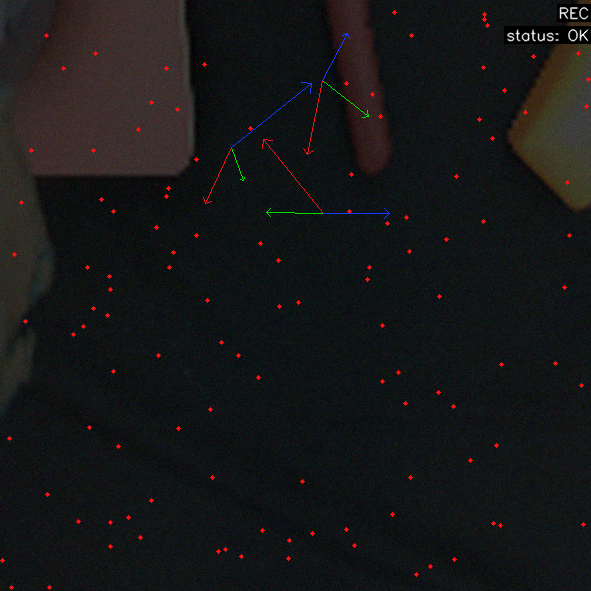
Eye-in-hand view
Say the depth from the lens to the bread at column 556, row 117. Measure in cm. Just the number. 28.8
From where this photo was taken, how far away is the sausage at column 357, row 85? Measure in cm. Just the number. 28.2
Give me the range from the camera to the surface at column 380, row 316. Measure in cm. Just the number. 33.9
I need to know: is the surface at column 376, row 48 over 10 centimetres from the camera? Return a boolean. True
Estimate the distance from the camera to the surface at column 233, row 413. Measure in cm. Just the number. 36.0
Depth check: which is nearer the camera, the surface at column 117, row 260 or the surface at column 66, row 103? surface at column 66, row 103
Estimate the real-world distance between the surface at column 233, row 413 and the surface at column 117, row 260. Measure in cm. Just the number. 10.1
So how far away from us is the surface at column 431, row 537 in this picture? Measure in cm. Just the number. 39.3
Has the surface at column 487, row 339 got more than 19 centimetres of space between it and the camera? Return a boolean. True
